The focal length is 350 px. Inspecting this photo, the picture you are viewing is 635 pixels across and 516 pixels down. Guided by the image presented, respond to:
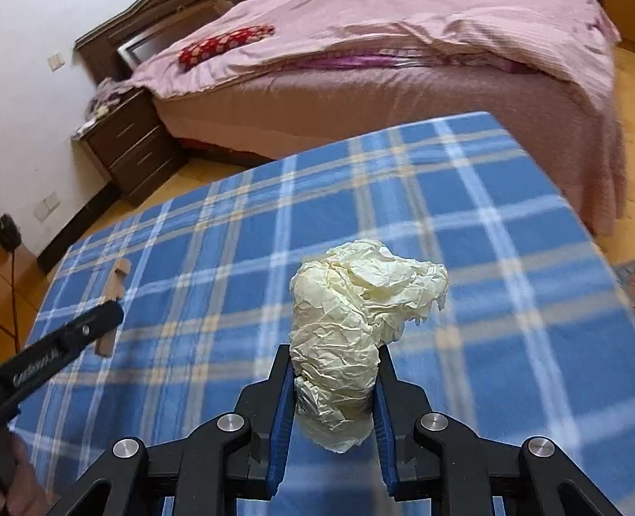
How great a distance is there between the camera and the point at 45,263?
163.1cm

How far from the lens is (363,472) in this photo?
0.462 feet

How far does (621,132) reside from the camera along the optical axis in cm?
46.7

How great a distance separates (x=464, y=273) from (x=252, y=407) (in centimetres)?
15.2

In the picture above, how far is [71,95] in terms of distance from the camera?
145.8 cm

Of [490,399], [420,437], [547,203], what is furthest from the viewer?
[547,203]

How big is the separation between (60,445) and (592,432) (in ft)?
1.183

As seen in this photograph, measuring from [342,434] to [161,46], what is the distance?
2245mm

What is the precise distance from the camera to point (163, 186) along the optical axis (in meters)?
1.733

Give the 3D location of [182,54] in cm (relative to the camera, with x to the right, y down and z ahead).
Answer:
(-63.6, -94.1, 134.8)

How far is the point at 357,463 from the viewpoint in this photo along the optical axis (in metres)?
0.145

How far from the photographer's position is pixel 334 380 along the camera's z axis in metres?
0.107

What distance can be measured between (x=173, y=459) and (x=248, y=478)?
0.020 meters

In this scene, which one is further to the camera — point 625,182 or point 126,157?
point 126,157

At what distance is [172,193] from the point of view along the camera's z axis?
1.643 m

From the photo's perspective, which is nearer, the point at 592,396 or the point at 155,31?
the point at 592,396

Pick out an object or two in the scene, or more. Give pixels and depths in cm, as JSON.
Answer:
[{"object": "crumpled cream-coloured paper wad", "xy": [357, 330], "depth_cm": 11.1}, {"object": "blue plaid tablecloth", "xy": [485, 273], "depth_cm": 19.0}]

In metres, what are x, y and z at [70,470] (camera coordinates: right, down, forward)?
(-0.193, 0.160, 0.183)
